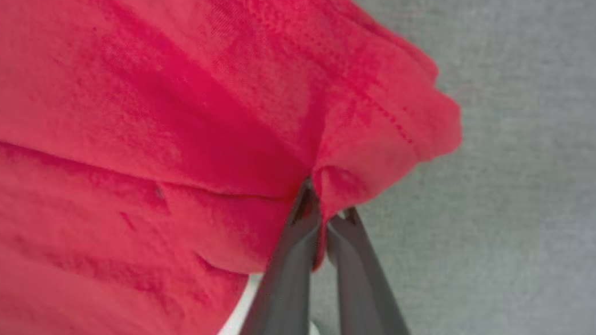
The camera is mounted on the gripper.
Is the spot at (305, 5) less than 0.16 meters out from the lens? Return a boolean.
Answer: True
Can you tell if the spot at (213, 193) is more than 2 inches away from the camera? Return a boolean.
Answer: True
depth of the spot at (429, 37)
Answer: Roughly 9.6 centimeters
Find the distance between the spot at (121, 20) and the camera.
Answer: Roughly 10.7 centimeters
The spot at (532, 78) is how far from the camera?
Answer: Roughly 9.8 centimeters
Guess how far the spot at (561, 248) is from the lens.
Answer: Roughly 12.2 centimeters
